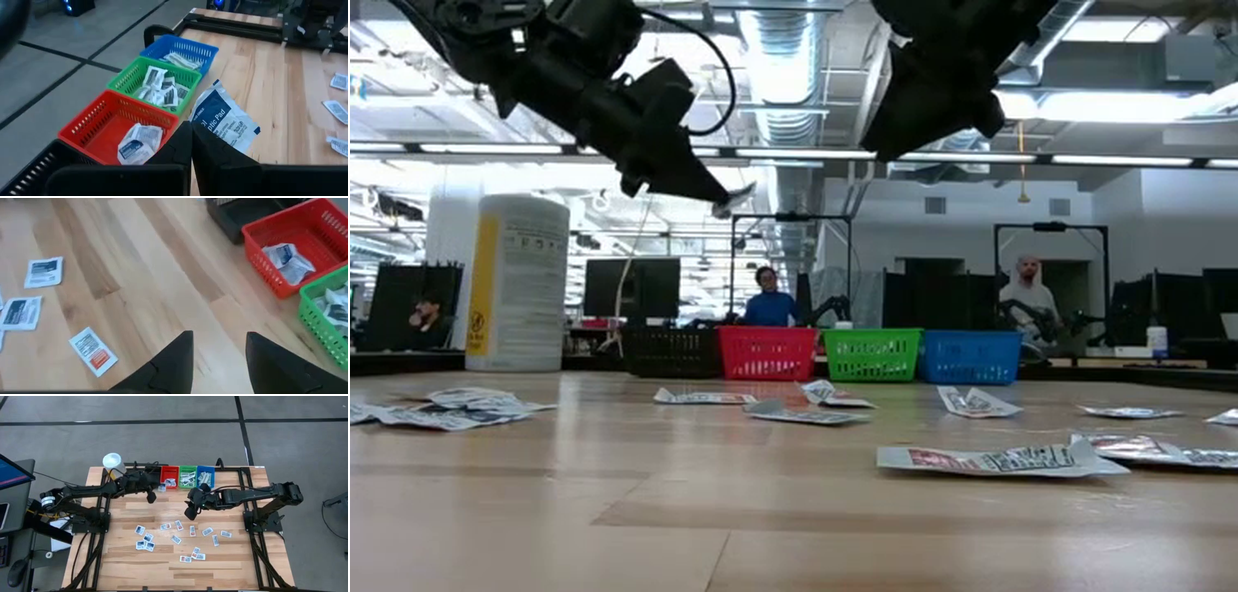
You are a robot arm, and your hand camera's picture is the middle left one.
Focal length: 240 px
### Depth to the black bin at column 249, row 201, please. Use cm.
about 42.8 centimetres

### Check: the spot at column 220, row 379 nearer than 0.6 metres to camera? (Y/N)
Y

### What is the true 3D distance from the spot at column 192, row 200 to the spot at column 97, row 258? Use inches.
about 7.7 inches

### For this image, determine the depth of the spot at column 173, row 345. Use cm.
about 8.9 centimetres

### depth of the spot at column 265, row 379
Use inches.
about 3.2 inches

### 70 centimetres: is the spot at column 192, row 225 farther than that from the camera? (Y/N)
N

